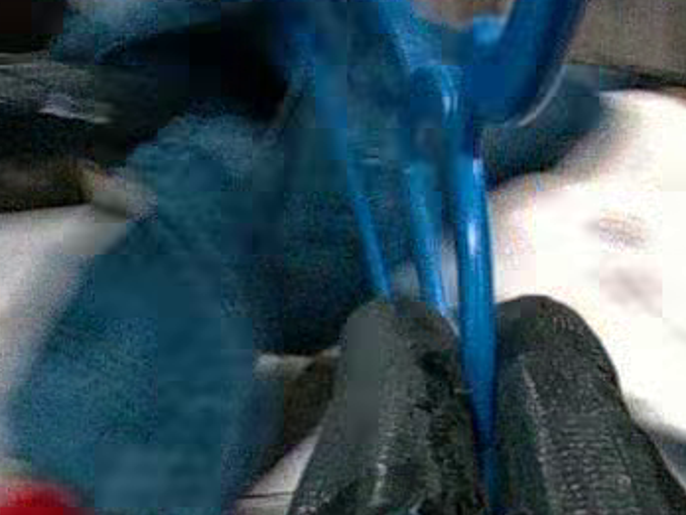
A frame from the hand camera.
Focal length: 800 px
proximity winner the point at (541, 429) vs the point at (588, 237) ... point at (541, 429)
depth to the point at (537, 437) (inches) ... 2.6
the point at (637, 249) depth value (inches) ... 12.9
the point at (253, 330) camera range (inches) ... 10.7
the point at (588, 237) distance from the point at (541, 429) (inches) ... 11.4
